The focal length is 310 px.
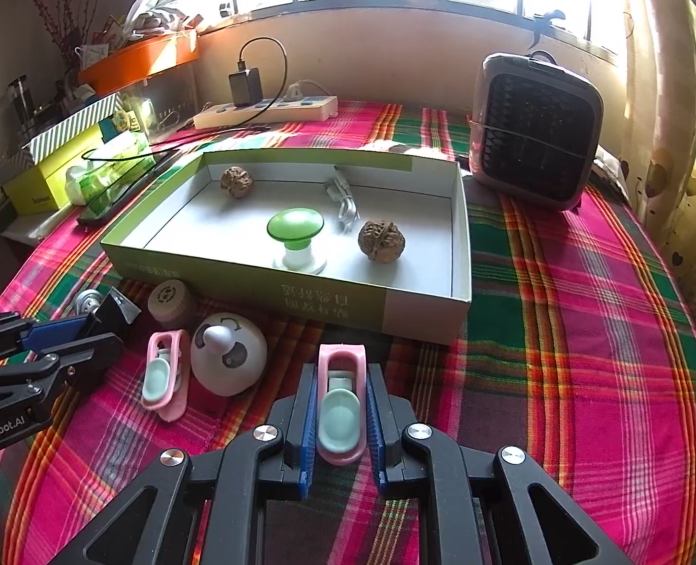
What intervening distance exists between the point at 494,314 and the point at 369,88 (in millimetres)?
514

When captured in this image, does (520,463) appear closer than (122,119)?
Yes

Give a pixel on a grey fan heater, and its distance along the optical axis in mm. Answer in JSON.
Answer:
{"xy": [535, 131], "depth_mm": 195}

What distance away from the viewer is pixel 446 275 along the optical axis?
18.2 centimetres

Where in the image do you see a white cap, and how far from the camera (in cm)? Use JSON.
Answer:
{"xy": [170, 300], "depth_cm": 15.3}

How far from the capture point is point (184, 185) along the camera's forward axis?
248mm

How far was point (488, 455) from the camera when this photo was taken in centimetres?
7.0

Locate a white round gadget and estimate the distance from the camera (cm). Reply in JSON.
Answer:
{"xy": [228, 356], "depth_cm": 12.9}

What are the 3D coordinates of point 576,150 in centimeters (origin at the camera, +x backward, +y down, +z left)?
(-18.4, -11.1, -18.8)

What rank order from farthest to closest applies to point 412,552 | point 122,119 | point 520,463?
point 122,119, point 412,552, point 520,463

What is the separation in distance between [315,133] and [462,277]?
303 millimetres

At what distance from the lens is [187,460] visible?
0.062 meters

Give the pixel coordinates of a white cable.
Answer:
[345, 201]

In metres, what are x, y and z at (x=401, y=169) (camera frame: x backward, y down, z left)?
(-0.235, -0.092, -0.044)

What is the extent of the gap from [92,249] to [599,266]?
46.6 centimetres

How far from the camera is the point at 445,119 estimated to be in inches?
16.66

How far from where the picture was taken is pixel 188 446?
0.115 metres

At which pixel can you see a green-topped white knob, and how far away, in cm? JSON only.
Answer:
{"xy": [296, 241], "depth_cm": 16.3}

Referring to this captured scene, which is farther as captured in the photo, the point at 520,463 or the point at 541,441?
the point at 541,441

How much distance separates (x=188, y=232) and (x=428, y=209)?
0.194m

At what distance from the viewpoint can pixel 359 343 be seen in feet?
0.506

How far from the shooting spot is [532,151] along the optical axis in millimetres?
208
